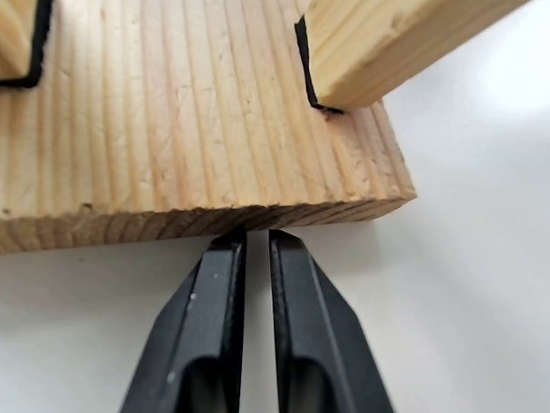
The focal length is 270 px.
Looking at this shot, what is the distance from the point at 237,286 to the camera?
0.219 feet

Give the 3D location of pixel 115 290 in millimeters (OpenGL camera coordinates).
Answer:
(-46, -24, -75)

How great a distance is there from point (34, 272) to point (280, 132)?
0.270ft

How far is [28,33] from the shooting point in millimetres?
67

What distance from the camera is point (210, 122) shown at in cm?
8.2

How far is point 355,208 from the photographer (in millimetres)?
95

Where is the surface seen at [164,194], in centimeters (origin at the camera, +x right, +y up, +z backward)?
(-2.9, 0.3, -7.1)

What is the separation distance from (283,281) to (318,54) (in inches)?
2.96

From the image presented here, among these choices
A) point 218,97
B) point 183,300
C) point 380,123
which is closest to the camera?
point 183,300

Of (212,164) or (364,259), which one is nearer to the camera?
(212,164)

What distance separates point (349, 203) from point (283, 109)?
0.128 feet

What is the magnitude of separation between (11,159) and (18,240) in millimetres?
21

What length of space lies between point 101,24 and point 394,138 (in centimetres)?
10.6

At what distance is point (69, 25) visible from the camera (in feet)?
0.258

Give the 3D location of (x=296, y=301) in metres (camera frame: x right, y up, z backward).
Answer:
(0.005, -0.021, -0.060)

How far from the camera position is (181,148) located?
3.02 inches

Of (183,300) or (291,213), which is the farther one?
(291,213)

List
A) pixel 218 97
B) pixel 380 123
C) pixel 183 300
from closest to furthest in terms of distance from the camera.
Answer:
pixel 183 300 < pixel 218 97 < pixel 380 123

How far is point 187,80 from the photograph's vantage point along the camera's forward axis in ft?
0.279

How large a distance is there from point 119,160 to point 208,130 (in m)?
0.026

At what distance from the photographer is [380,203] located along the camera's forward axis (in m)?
0.096

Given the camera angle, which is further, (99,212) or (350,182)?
(350,182)

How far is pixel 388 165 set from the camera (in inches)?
3.94
